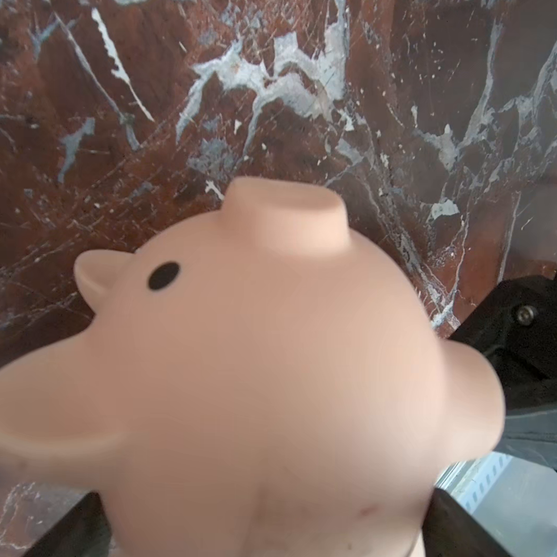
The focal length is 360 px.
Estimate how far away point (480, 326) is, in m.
0.14
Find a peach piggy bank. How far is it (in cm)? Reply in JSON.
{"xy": [262, 407], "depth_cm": 6.2}
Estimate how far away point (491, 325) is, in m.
0.14
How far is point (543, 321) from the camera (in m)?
0.13
